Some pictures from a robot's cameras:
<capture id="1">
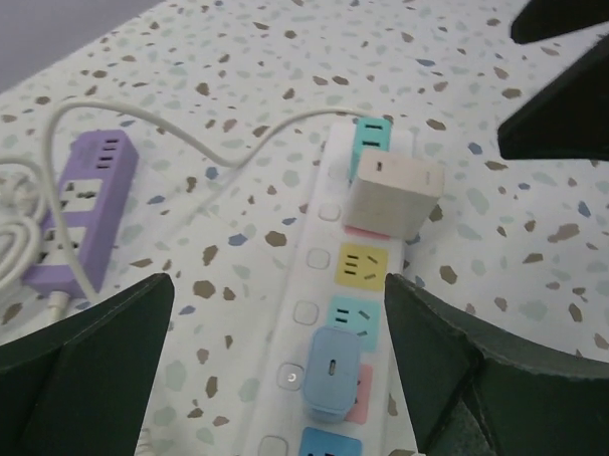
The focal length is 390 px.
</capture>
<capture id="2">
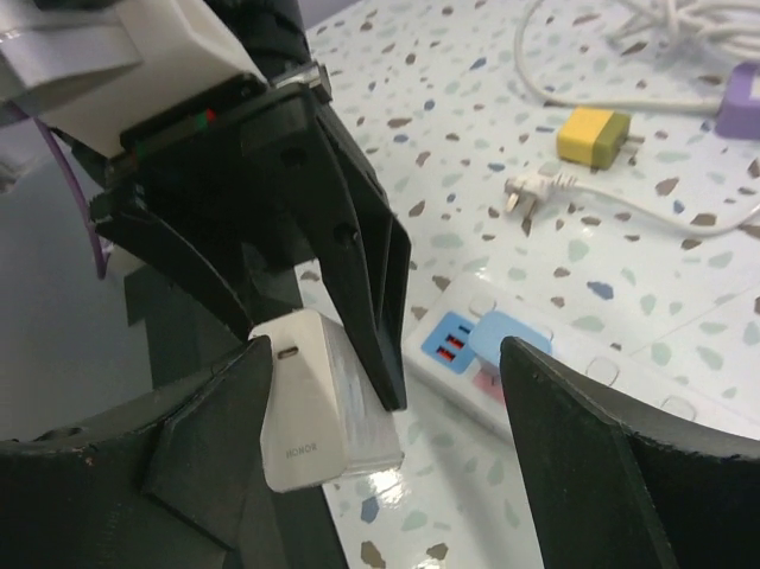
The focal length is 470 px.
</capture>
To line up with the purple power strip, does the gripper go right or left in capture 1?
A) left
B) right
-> A) left
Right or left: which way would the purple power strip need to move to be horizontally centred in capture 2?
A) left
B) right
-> A) left
